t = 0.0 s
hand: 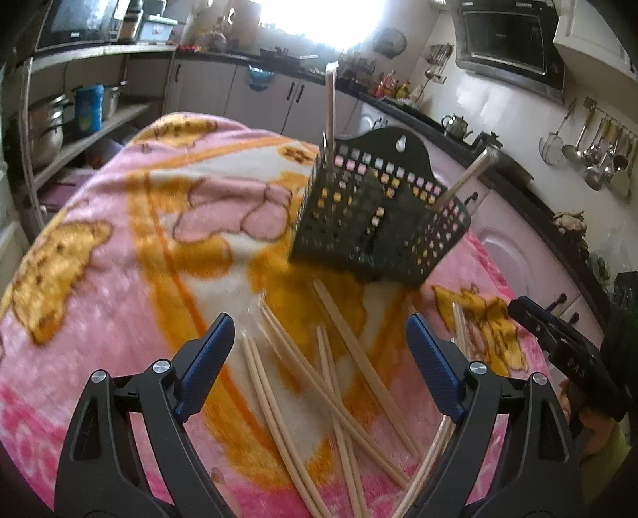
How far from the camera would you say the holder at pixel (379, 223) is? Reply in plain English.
Maybe 24.0 centimetres.
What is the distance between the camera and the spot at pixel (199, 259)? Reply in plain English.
I'd estimate 21.1 centimetres.
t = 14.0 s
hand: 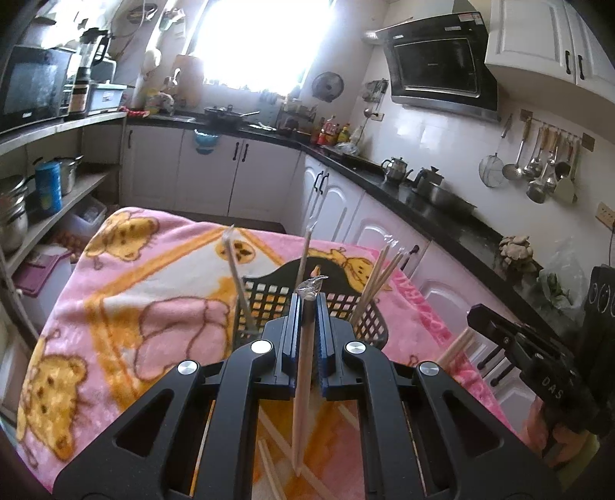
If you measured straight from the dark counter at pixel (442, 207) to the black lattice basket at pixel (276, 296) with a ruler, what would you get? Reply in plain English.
Estimated: 92.0 centimetres.
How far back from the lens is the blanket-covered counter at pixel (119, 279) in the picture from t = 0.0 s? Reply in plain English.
That's 16.2 centimetres.
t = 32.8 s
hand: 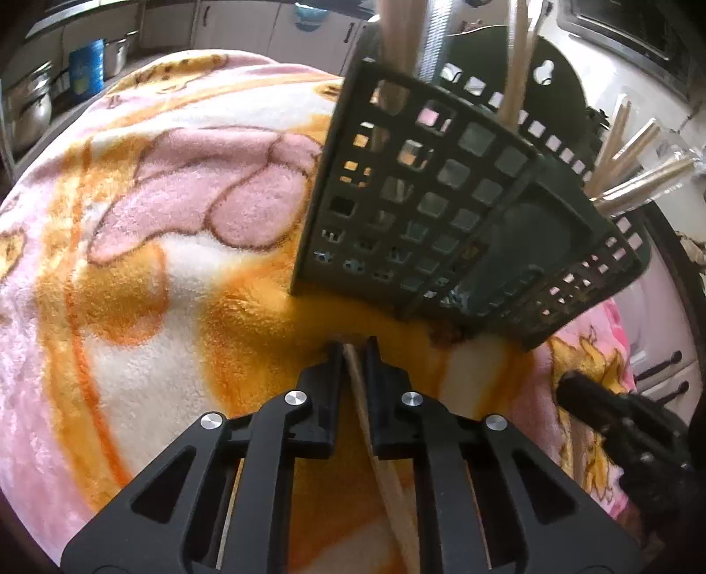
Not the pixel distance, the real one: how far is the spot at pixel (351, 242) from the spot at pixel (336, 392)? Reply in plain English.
About 5.6 centimetres, straight-line.
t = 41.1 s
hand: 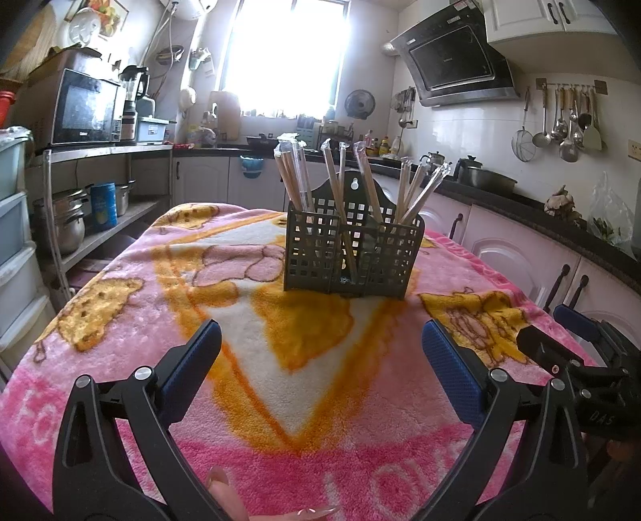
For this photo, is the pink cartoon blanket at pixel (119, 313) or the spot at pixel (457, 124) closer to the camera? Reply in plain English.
The pink cartoon blanket at pixel (119, 313) is the nearer one.
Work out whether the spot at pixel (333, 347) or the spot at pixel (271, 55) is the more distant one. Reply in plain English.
The spot at pixel (271, 55), by depth.
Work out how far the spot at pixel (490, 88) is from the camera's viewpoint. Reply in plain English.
That's 84.6 centimetres.
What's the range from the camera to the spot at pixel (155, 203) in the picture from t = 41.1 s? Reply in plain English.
The spot at pixel (155, 203) in the picture from t = 41.1 s sits about 121.0 centimetres away.
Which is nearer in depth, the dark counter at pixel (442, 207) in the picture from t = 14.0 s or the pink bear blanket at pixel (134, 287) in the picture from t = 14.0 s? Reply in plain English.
The pink bear blanket is closer to the camera.
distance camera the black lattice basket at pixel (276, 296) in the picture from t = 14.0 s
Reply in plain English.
28.2 centimetres or so.
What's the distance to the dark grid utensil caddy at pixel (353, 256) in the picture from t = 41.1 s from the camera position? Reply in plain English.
About 31.8 centimetres.
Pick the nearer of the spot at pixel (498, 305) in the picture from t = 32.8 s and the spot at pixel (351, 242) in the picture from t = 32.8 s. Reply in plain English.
The spot at pixel (351, 242) in the picture from t = 32.8 s, it seems.
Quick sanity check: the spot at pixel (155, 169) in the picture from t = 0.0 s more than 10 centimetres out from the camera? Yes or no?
yes
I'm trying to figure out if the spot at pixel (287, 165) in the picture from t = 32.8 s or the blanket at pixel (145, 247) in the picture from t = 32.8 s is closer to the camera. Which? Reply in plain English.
The blanket at pixel (145, 247) in the picture from t = 32.8 s, it seems.
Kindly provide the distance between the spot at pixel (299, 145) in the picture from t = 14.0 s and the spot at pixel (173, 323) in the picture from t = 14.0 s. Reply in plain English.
They're about 148.9 centimetres apart.
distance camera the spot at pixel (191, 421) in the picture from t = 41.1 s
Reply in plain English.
About 13.3 centimetres from the camera.
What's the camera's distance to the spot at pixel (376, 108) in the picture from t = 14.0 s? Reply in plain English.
Its depth is about 168.6 centimetres.
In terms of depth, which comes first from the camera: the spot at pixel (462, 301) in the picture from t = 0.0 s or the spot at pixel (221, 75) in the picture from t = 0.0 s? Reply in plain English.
The spot at pixel (462, 301) in the picture from t = 0.0 s is nearer.
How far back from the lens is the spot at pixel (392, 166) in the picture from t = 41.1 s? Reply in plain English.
Estimated at 125.7 centimetres.
